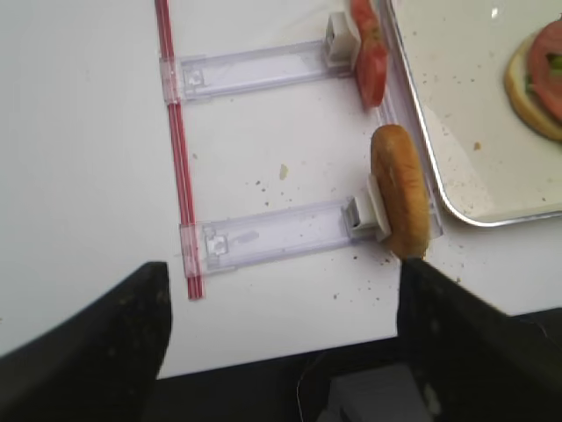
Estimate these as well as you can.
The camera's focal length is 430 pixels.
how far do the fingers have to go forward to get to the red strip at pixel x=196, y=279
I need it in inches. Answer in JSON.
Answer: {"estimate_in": 6.4}
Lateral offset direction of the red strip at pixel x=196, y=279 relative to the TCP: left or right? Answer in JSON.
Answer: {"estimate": "left"}
